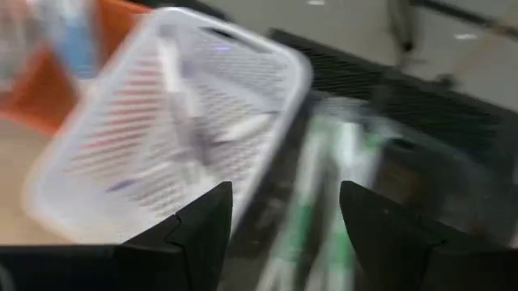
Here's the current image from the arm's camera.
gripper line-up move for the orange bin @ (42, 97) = left by 0.243 meters; up by 0.008 meters
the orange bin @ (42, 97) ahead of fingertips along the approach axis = 0.182 meters
